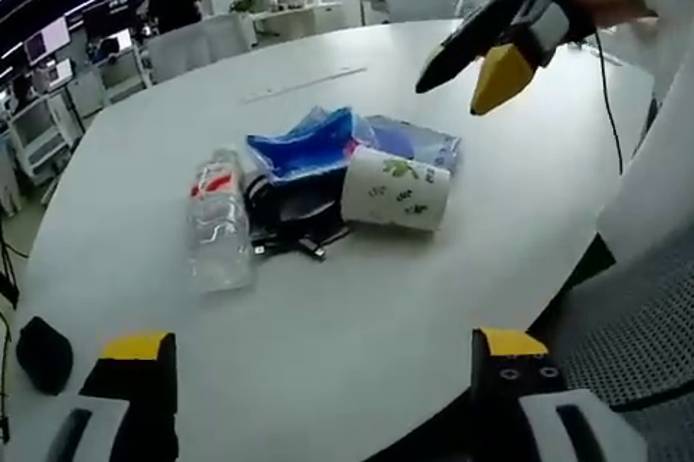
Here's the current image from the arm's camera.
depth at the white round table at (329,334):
198 mm
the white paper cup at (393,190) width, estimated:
55 mm
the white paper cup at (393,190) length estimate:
82 mm
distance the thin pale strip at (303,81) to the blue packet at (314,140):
362 mm
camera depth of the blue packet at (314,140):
322 mm
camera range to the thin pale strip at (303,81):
624 mm
